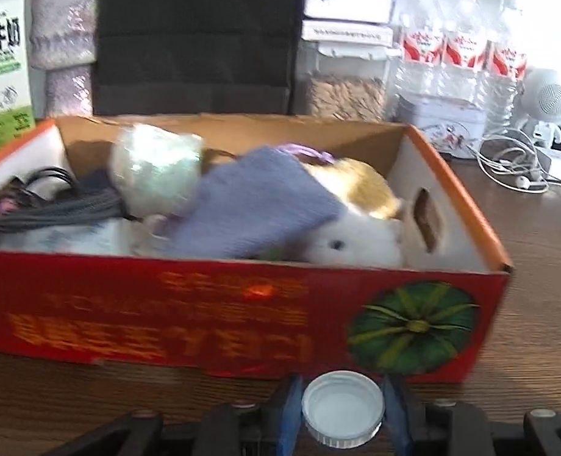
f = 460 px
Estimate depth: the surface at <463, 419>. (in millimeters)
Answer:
86 millimeters.
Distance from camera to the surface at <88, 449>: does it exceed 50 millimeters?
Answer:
Yep.
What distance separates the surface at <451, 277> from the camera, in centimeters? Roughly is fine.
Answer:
18 centimeters.
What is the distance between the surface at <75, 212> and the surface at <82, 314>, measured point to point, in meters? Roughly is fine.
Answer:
0.08 meters.
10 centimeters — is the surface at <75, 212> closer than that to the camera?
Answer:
Nope.
